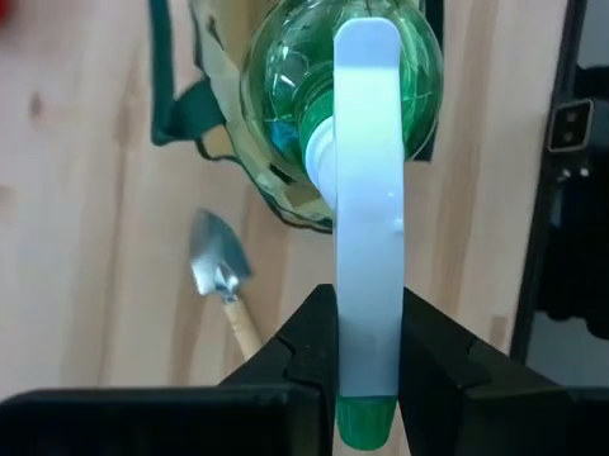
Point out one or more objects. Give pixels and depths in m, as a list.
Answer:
- wooden-handled trowel [223, 276]: 0.355 m

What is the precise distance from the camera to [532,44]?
37.8 cm

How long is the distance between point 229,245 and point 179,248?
41 mm

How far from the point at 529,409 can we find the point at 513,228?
0.390 meters

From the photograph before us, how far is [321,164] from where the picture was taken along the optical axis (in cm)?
11.5

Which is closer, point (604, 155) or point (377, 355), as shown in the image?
point (377, 355)

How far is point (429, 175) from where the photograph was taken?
1.230 feet

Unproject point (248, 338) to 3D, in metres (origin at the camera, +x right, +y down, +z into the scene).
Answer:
(-0.049, 0.097, 0.360)

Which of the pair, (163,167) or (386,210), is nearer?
(386,210)

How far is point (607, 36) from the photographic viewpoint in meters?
0.391

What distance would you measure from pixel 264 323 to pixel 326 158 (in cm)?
27.7

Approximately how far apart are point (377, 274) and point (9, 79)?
367mm

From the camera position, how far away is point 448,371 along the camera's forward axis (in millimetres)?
62

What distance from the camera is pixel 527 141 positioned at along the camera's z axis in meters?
0.384

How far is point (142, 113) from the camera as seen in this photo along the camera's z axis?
0.344 metres

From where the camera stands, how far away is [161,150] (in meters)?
0.347

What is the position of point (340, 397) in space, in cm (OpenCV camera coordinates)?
(0.8, 3.7, 9.0)
